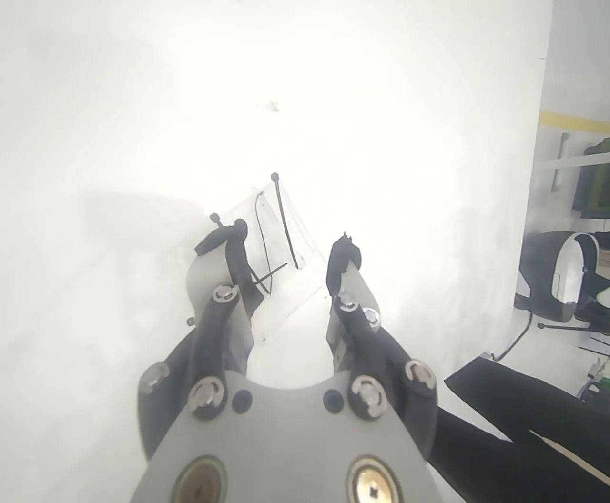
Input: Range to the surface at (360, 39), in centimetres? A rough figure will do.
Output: Approximately 20 centimetres
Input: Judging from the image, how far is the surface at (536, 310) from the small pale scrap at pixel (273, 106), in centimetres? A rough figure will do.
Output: Approximately 265 centimetres
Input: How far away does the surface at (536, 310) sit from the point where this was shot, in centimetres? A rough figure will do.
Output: Approximately 176 centimetres
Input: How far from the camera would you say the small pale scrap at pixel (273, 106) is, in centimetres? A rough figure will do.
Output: Approximately 18 centimetres
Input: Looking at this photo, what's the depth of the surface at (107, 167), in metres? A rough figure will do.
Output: Approximately 0.14 metres
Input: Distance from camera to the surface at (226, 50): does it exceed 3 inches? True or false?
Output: True
